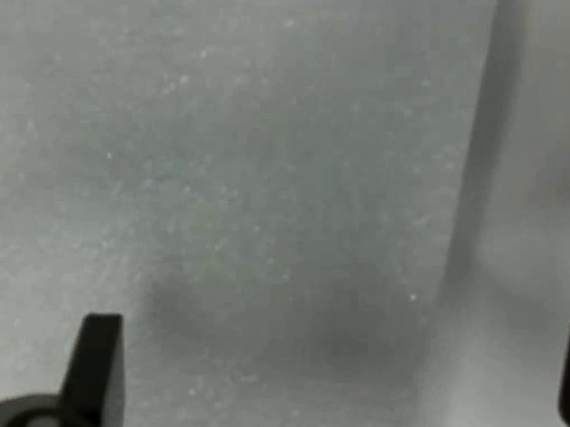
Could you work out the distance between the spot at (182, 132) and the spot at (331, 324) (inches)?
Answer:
2.0 inches.
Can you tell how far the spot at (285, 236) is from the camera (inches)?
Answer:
6.9 inches.
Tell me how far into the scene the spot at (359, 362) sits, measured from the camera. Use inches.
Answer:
6.8 inches.
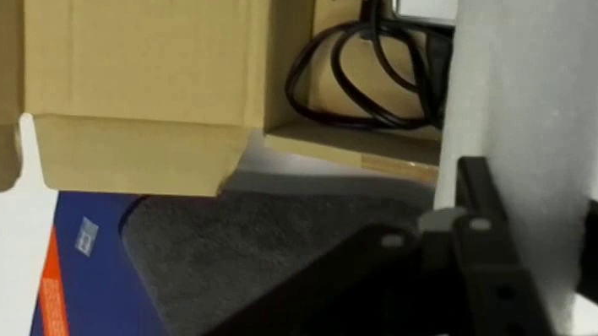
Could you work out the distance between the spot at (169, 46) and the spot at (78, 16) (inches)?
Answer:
1.9 inches.
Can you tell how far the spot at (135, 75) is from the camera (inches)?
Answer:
13.9 inches.
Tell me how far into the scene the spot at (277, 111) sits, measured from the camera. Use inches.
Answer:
14.1 inches.
